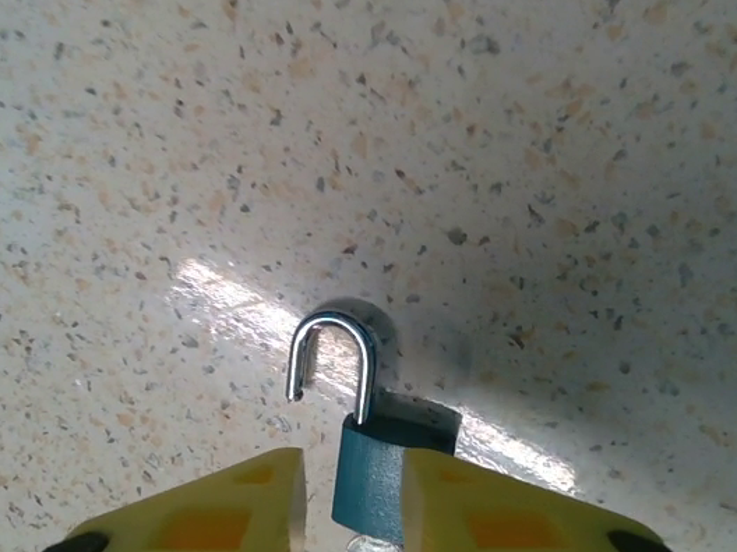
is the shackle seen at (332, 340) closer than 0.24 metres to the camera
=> yes
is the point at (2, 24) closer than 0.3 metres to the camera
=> yes
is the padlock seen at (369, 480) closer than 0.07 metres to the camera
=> no
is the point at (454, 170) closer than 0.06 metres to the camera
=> no
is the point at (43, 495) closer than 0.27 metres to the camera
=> yes
